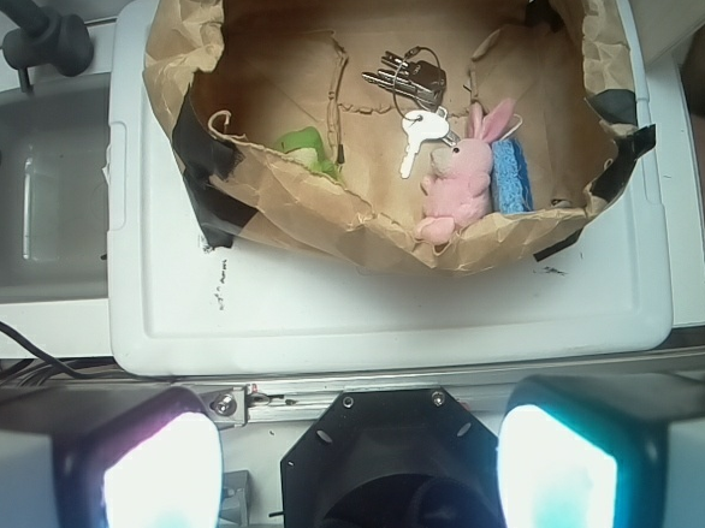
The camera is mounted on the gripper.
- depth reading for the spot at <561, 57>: 0.276 meters
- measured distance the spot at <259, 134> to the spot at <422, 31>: 0.145 meters
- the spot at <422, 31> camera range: 0.296 meters
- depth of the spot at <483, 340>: 0.274 meters
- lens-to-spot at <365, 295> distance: 0.278 meters
